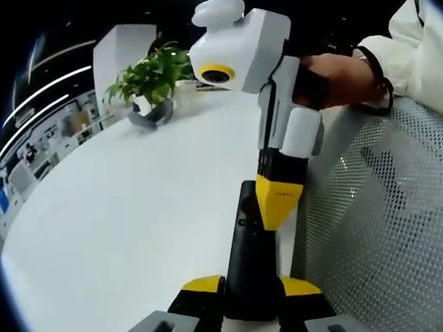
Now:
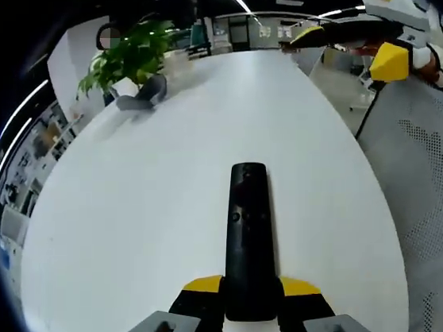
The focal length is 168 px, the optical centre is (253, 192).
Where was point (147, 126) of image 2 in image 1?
[144, 141]
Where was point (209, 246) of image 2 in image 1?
[126, 228]
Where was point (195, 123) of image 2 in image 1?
[173, 146]
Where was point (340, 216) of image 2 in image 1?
[225, 238]
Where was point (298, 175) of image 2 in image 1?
[211, 196]
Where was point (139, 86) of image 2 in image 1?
[152, 106]
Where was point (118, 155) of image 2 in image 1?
[116, 157]
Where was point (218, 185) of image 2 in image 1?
[154, 192]
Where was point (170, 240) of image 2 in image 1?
[110, 218]
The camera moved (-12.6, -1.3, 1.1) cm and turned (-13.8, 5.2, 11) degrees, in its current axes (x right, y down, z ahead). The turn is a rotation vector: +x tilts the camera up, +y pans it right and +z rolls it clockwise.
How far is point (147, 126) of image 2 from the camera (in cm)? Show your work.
Same point in image 1: (144, 141)
Lens distortion: too large to triangulate
Estimated depth ≈ 30.4 cm
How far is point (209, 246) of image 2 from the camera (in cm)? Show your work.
Same point in image 1: (126, 228)
Lens distortion: too large to triangulate
Estimated depth ≈ 14.8 cm
